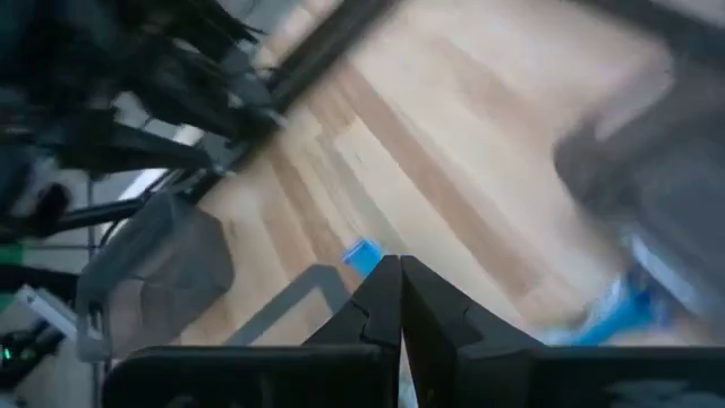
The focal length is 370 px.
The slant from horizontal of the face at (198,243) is 88°.
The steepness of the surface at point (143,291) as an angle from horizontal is 10°.
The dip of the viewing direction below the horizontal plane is 53°.
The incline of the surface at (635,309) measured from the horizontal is 2°.
